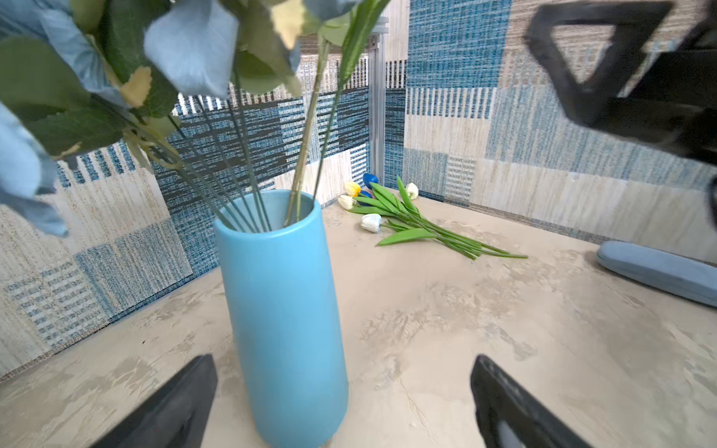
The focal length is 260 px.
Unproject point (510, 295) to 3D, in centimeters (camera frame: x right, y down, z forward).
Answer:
(22.4, 10.0, 41.2)

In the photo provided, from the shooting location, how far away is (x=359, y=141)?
761mm

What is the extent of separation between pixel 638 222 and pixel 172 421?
0.722 metres

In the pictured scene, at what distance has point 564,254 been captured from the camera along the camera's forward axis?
49.5 cm

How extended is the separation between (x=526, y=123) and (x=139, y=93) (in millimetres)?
649

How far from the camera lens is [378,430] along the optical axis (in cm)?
26.5

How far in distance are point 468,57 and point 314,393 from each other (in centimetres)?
65.0

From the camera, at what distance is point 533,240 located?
1.741ft

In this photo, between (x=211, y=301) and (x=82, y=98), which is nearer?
(x=82, y=98)

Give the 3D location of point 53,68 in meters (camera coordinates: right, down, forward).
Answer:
(-0.116, -0.055, 0.091)

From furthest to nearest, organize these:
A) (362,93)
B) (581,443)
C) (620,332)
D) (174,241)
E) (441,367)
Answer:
(362,93) → (174,241) → (620,332) → (441,367) → (581,443)

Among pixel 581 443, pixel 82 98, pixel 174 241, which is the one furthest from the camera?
pixel 174 241

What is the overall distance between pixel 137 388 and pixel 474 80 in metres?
0.758

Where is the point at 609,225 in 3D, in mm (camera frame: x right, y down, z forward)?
(485, 1, 550)

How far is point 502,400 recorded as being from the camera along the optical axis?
8.4cm

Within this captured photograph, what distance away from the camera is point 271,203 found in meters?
0.207

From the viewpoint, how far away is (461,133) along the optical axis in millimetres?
653

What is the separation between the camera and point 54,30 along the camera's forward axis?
87 millimetres

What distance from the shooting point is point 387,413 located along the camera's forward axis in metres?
0.278

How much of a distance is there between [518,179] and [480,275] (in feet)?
0.941

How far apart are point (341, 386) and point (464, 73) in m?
0.624

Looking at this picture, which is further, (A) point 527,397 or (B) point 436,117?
(B) point 436,117
